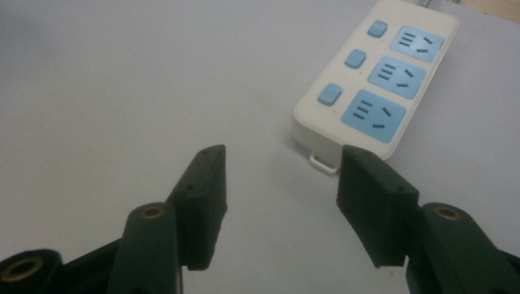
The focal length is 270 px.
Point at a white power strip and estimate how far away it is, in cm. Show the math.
Pixel: (355, 109)
Endpoints: (329, 63), (415, 108)
Apparent size = sqrt((415 - 329)**2 + (108 - 63)**2) = 97 px
True size ~ 7.0 cm
Depth = focal length * true size / apparent size = 270 * 7.0 / 97 = 19.5 cm
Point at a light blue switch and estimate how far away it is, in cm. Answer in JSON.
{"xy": [331, 92], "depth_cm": 19.0}
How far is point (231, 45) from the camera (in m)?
0.267
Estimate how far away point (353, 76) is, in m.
0.199
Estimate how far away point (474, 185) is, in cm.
18.4
